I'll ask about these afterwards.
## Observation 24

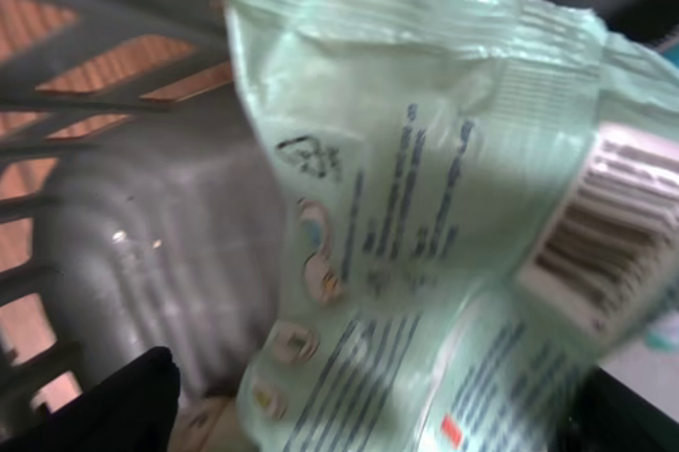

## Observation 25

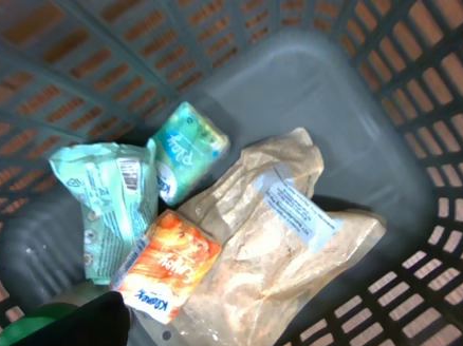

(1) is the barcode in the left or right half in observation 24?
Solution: Right
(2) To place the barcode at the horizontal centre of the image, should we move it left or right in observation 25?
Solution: Right
